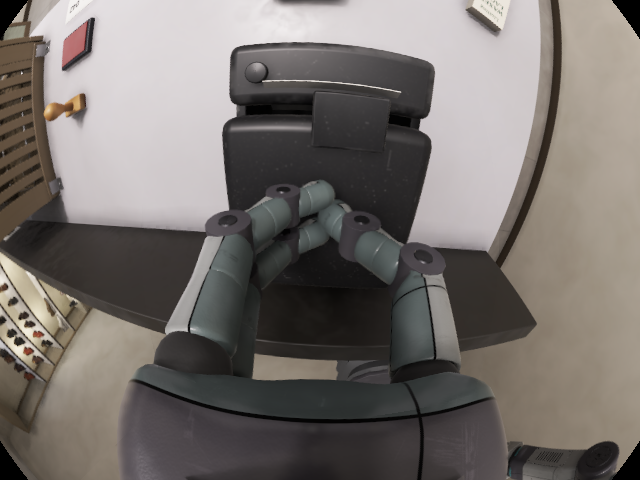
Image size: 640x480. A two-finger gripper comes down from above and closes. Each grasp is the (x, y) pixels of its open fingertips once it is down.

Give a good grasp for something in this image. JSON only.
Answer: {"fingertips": [[83, 61], [92, 15]]}

